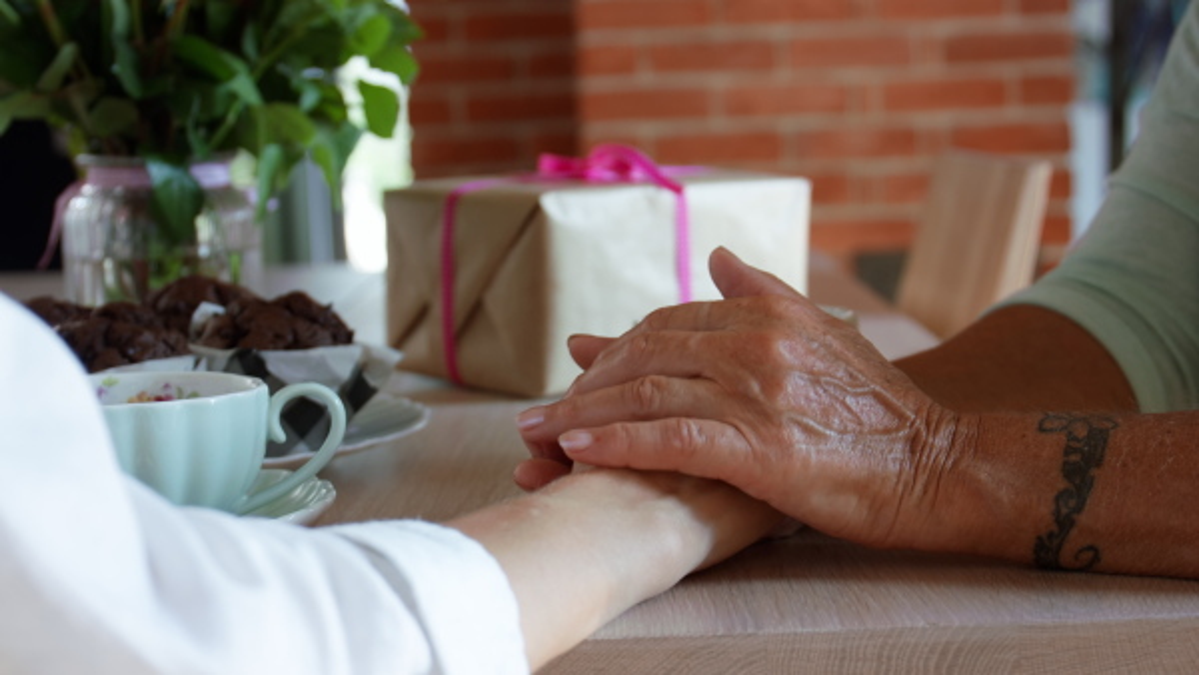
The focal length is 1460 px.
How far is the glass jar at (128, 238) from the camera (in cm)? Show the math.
Edges: (60, 229), (261, 229)
Real span ≈ 16.9 cm
Span in pixels = 261 − 60 = 201 px
Distance = focal length × real span / span in pixels = 1460 × 16.9 / 201 = 122.8 cm
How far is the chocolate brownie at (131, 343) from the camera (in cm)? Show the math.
Edges: (56, 327), (189, 351)
Real span ≈ 8.2 cm
Span in pixels = √((189 − 56)² + (351 − 327)²) = 135 px
Distance = focal length × real span / span in pixels = 1460 × 8.2 / 135 = 88.7 cm
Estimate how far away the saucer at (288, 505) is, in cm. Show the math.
Edges: (250, 490), (331, 504)
Real span ≈ 4.4 cm
Span in pixels = √((331 − 250)² + (504 − 490)²) = 82 px
Distance = focal length × real span / span in pixels = 1460 × 4.4 / 82 = 78.3 cm
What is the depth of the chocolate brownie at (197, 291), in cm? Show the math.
Edges: (147, 304), (255, 294)
Real span ≈ 7.5 cm
Span in pixels = √((255 − 147)² + (304 − 294)²) = 108 px
Distance = focal length × real span / span in pixels = 1460 × 7.5 / 108 = 101.4 cm
